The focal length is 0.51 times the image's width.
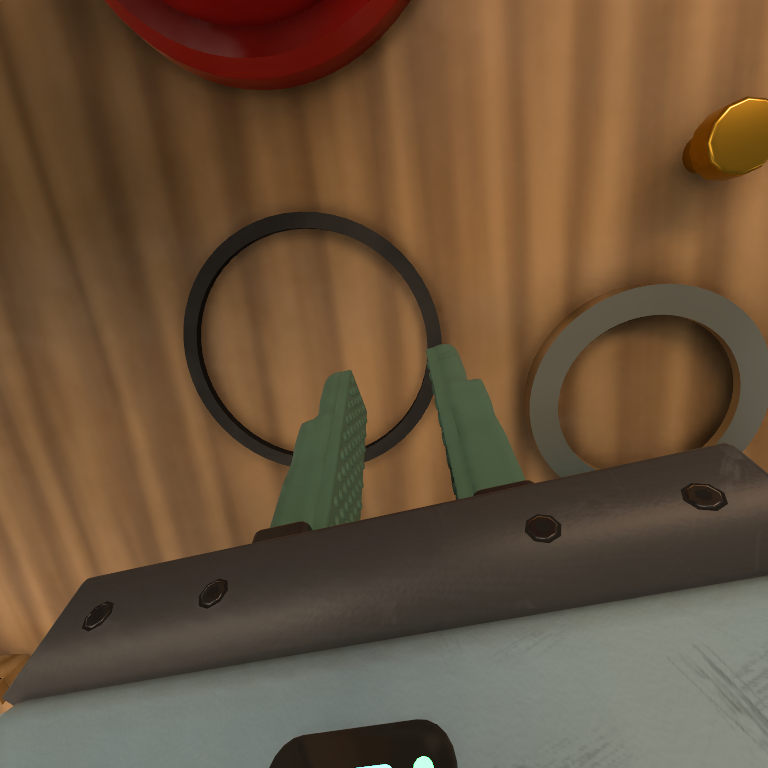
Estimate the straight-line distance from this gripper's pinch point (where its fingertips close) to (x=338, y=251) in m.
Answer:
0.100

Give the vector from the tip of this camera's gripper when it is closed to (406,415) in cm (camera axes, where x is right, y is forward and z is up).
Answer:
(0.9, 8.3, -1.9)

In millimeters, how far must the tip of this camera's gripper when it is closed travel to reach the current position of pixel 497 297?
98

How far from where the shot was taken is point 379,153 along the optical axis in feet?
0.668

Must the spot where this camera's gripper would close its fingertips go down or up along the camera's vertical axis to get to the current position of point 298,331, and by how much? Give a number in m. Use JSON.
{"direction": "up", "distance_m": 0.029}

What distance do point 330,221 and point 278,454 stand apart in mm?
138

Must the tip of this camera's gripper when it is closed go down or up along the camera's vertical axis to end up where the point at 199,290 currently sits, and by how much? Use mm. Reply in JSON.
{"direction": "up", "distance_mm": 51}

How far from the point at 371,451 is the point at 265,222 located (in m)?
0.140

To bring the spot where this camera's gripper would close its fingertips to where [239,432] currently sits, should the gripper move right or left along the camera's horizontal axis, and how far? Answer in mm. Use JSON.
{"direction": "left", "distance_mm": 92}

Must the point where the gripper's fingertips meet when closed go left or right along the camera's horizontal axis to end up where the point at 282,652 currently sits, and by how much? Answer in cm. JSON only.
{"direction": "left", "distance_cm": 1.7}

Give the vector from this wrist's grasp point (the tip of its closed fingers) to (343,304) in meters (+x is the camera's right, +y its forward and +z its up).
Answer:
(-0.027, 0.073, 0.043)

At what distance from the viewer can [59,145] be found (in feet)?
0.700

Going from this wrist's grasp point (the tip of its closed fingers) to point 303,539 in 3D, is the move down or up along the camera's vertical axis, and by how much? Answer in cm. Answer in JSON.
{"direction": "down", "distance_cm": 2.7}

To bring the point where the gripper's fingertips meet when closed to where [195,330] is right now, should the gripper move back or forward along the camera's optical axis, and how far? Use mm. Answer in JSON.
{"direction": "forward", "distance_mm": 78}

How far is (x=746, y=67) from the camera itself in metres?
0.183

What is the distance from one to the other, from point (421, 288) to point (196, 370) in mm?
138

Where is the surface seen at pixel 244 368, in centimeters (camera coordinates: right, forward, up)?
(-8.2, 24.0, 0.9)

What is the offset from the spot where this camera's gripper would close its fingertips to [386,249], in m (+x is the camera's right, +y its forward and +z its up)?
(-0.003, 0.059, 0.069)

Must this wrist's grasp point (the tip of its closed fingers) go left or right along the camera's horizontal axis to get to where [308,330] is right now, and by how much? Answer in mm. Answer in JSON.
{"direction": "left", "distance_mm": 47}

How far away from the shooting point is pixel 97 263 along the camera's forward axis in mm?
229
